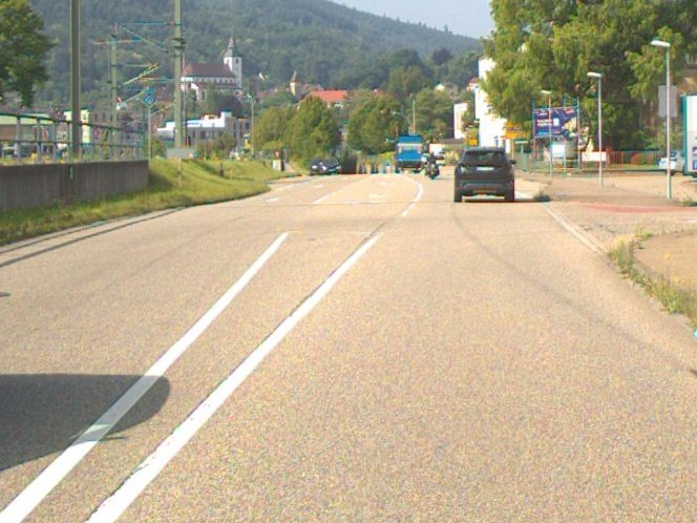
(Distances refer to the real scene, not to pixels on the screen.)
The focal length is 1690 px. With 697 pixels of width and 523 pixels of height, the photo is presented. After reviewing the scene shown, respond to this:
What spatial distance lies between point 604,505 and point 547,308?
1018cm

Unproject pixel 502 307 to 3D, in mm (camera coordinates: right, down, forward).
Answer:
(1614, 462, 17797)

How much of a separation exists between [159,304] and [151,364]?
5.29m

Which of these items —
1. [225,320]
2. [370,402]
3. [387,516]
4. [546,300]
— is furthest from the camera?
[546,300]

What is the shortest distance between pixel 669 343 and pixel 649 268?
7666 millimetres

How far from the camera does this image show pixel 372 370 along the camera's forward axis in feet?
41.2

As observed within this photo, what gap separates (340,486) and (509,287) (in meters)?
12.3

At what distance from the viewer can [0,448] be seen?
9234 mm

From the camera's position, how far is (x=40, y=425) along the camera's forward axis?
393 inches

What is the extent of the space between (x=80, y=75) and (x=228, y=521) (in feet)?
136

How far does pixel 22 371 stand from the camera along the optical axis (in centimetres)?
1249

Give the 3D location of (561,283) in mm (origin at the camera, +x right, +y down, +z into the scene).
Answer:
(2632, 257, 20904)

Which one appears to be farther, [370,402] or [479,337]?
[479,337]

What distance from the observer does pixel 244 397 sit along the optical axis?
434 inches

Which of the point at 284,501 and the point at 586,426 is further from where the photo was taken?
the point at 586,426

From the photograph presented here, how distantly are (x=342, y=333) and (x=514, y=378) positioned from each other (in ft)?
10.8

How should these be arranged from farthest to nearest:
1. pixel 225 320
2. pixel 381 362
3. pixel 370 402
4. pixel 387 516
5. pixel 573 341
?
pixel 225 320, pixel 573 341, pixel 381 362, pixel 370 402, pixel 387 516

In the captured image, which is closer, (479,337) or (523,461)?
(523,461)

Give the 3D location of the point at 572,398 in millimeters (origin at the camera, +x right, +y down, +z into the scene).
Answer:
(1463, 850, 11027)

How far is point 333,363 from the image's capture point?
42.4 ft

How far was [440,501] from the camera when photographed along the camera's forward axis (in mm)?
7816

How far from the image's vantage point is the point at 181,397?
1115 centimetres

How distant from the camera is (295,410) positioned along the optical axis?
1058 centimetres
